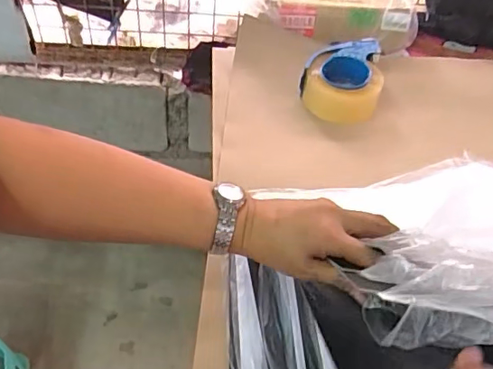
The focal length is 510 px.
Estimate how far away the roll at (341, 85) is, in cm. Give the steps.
Edge pixels: (342, 42), (342, 123)
Physical span ≈ 13.3 cm
Apparent span = 123 - 42 = 81 px
Depth = focal length · physical span / apparent span = 510 · 13.3 / 81 = 83.7 cm
